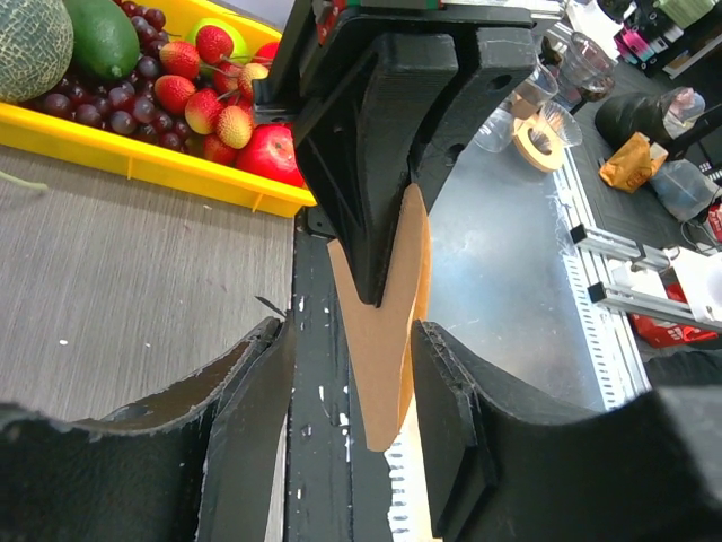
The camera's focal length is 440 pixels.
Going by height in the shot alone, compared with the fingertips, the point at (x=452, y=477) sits lower.
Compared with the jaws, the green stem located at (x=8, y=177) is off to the left.
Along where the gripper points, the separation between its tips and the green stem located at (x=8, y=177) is 21.4 centimetres.
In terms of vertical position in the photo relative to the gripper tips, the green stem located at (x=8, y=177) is further up.
